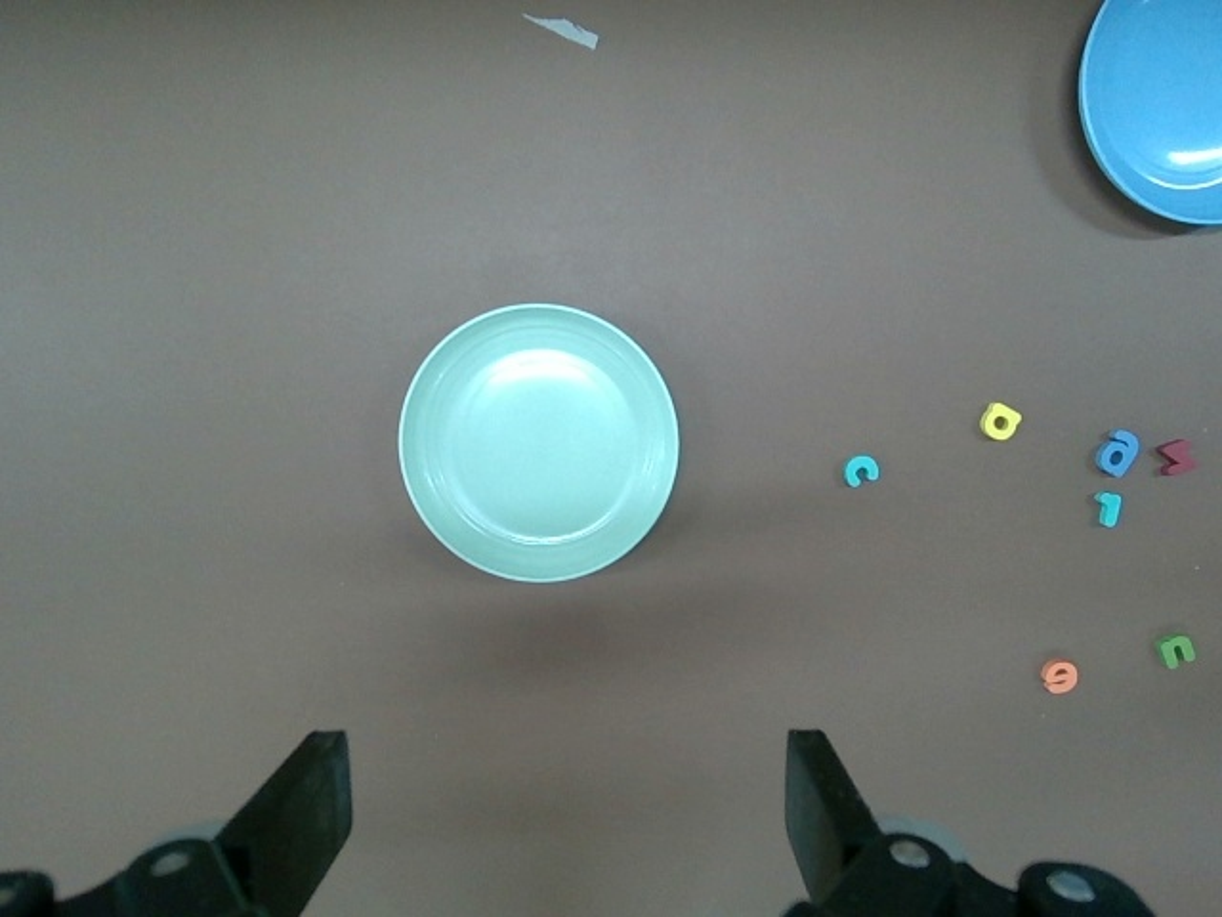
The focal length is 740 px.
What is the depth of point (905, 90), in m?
0.525
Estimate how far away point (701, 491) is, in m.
0.556
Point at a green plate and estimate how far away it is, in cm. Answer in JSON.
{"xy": [539, 444], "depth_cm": 54.3}
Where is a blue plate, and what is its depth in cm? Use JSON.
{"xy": [1156, 96], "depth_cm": 52.7}
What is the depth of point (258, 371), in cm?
53.6
